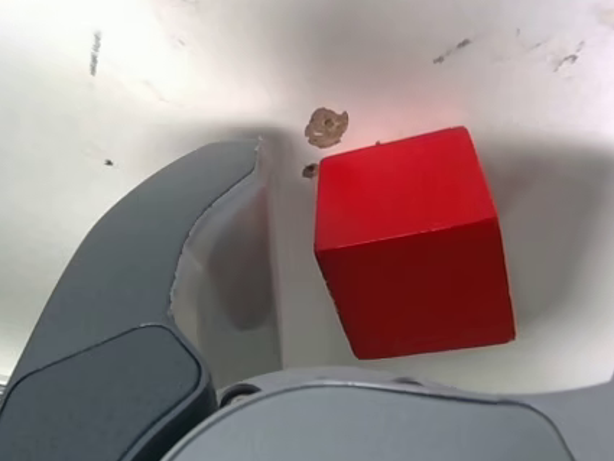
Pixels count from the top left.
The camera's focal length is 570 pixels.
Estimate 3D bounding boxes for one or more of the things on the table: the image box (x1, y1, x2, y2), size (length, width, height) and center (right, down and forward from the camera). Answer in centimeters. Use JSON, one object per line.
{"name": "red cube", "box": [315, 127, 516, 360], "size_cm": [3.9, 3.8, 4.2], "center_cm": [2.6, 0.2, 14.8]}

